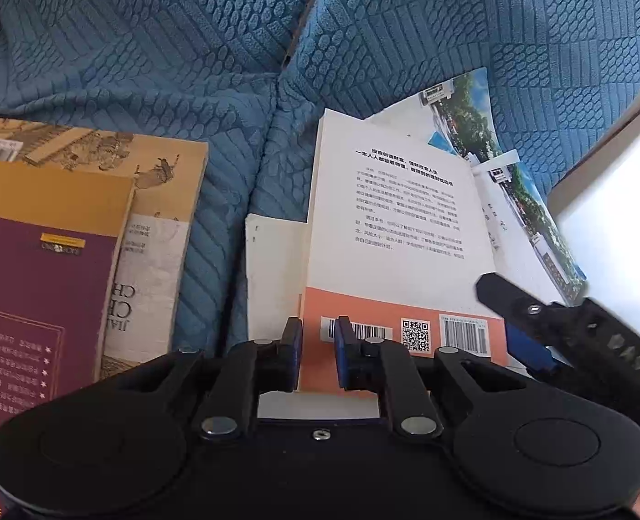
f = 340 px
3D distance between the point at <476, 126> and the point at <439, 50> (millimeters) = 103
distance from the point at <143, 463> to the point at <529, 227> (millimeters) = 375
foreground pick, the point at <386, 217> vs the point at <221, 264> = point at <221, 264>
